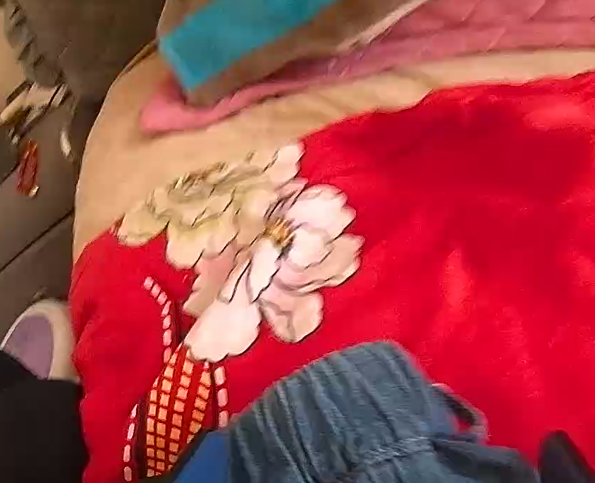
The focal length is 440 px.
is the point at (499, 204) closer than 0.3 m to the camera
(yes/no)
Yes.
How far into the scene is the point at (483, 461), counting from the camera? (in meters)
Roughly 0.093 m.
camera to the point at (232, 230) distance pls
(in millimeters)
Close to 240 mm.
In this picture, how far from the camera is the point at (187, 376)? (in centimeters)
Roughly 16.9 cm from the viewpoint.
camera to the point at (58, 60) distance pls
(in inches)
19.6 in.
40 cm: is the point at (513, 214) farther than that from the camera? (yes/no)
No.
